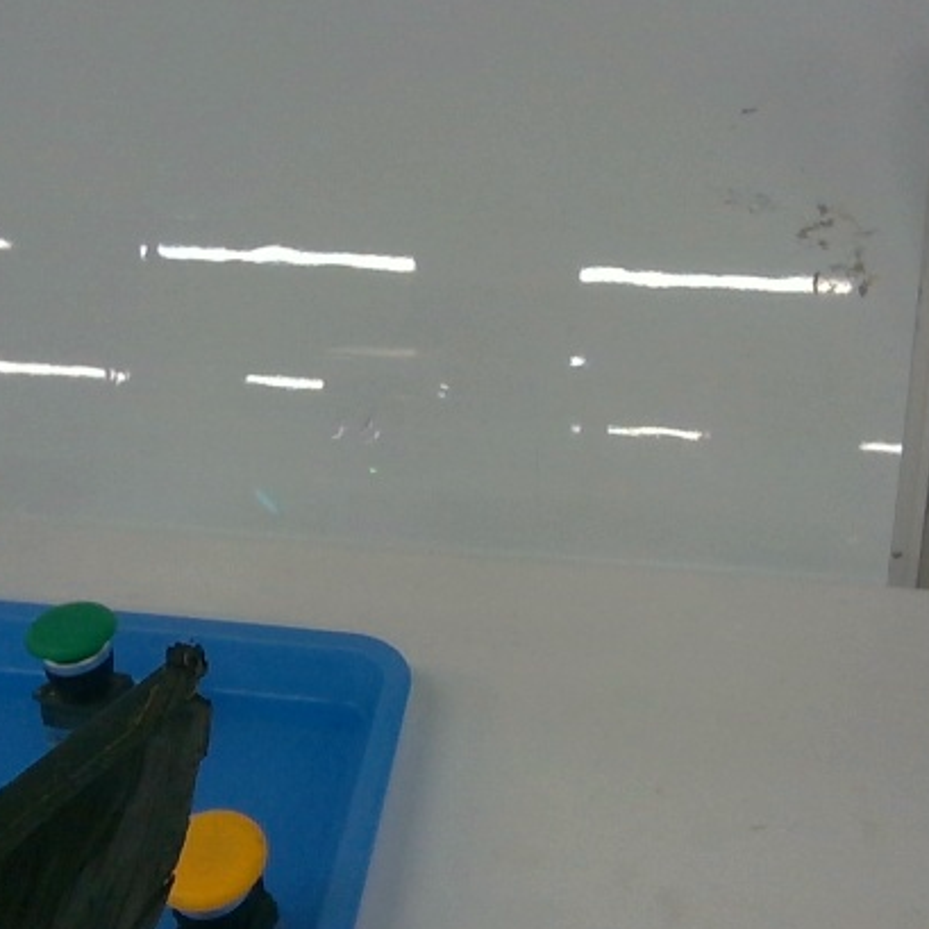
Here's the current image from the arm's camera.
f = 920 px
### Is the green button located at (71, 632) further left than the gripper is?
yes

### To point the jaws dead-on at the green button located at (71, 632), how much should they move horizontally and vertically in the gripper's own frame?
left 19.7 cm / down 18.6 cm

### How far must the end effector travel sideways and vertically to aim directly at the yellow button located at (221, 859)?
left 10.1 cm / down 19.1 cm

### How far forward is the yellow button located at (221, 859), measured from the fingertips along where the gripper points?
about 12.6 cm

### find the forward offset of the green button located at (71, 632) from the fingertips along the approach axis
about 23.9 cm

